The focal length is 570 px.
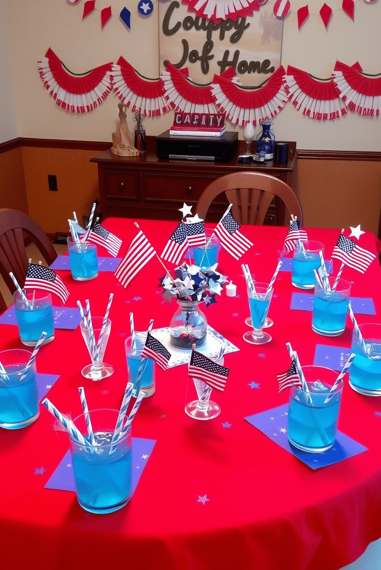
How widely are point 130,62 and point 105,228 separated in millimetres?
1812

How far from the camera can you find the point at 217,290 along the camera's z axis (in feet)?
4.54

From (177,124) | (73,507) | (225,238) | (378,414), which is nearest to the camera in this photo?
(73,507)

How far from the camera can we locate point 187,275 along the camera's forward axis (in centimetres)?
135

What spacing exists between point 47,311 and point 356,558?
2.85 ft

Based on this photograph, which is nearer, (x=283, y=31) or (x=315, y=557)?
(x=315, y=557)

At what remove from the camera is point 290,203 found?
2.37m

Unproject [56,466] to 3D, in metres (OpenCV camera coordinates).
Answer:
(-0.24, 0.33, 1.02)

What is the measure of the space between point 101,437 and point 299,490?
0.35 m

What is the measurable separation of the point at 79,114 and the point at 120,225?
1.83 metres

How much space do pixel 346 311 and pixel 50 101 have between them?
3.04 meters

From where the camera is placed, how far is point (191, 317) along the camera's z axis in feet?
4.62

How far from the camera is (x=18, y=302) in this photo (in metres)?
1.42

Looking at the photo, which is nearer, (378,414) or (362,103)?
(378,414)

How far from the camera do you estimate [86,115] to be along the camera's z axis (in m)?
3.84

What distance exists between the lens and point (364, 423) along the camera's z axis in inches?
45.2

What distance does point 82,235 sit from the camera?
191 cm

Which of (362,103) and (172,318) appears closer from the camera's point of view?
(172,318)

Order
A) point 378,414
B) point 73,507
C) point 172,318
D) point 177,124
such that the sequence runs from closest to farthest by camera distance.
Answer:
point 73,507, point 378,414, point 172,318, point 177,124

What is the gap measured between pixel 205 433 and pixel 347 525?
0.98ft

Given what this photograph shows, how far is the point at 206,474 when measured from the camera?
39.6 inches

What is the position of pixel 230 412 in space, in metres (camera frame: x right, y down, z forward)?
(0.08, 0.26, 1.17)

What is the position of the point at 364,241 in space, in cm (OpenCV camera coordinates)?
(65, -16, 214)
